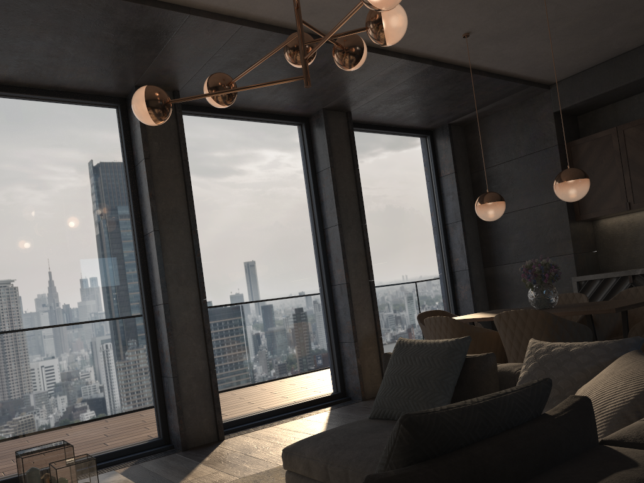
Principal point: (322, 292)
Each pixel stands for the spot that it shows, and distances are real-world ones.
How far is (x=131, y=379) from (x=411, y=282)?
134 inches

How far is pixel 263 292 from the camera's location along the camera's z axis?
5408 mm

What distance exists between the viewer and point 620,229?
239 inches

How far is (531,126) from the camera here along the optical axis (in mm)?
6267

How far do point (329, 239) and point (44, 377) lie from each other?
116 inches

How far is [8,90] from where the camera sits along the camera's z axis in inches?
166

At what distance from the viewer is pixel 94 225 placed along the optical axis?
454 cm

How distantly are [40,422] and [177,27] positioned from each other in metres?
3.02

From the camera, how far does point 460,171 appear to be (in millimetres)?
6893

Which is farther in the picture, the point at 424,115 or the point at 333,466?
the point at 424,115

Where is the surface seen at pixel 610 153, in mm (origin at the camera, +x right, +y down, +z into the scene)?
(2978, -1438, 5736)

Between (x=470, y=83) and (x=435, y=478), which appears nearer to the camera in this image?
(x=435, y=478)

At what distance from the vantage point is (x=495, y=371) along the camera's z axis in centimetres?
270

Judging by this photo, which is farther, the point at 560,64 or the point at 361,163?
the point at 361,163

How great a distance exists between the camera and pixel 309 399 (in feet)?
18.4

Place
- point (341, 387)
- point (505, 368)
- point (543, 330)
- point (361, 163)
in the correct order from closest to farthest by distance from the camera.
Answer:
point (505, 368) < point (543, 330) < point (341, 387) < point (361, 163)

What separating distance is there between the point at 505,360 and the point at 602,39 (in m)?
3.20

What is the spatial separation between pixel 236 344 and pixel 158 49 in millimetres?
2552

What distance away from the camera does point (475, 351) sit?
3850 mm

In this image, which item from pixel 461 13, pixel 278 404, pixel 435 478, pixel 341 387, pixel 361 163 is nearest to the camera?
pixel 435 478

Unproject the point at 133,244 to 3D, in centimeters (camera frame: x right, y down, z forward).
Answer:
(-160, -40, 471)

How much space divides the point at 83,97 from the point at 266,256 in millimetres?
2089

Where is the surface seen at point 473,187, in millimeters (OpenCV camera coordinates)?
(1908, -1315, 6977)
